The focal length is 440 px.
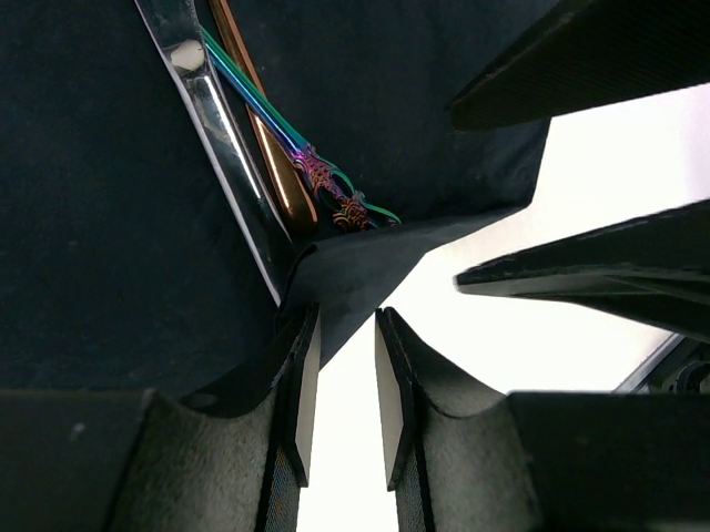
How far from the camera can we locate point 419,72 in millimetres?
173

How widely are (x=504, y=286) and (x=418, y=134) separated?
0.321 feet

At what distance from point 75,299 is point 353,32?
0.130 m

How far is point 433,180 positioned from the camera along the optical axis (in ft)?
0.612

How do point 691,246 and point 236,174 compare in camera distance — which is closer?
point 691,246

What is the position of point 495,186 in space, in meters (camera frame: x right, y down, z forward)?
(0.065, -0.038, 0.204)

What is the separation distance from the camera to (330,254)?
14.4 cm

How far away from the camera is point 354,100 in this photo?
0.162 meters

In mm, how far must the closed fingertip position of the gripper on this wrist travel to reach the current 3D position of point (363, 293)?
20

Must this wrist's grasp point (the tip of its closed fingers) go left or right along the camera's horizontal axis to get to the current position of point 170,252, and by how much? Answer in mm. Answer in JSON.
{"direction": "left", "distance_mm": 57}

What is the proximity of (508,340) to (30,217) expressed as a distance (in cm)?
21.4

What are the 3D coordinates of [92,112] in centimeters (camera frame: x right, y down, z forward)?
(-7.6, -4.5, 12.4)

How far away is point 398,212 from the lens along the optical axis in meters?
0.182

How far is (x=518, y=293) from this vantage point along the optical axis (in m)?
0.103

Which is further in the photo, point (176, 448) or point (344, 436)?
point (344, 436)

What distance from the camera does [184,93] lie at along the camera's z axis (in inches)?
5.18

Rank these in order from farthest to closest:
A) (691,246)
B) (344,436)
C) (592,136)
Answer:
(592,136)
(344,436)
(691,246)

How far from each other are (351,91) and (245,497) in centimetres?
14.0

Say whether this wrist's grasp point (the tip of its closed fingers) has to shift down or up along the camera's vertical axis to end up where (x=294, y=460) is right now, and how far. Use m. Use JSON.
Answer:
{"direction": "down", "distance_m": 0.022}

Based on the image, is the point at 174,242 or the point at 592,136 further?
the point at 592,136

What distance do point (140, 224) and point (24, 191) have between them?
30 mm

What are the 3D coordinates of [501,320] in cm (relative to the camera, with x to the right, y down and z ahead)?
(7.6, 2.7, 22.8)

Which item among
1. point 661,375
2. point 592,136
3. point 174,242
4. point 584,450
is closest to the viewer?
point 584,450

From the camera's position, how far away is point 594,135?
23.3 cm

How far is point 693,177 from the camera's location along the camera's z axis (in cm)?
29.1

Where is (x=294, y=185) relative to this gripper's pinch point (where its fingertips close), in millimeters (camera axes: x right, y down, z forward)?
(-19, -48, 7)

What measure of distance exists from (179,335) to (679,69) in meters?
0.162
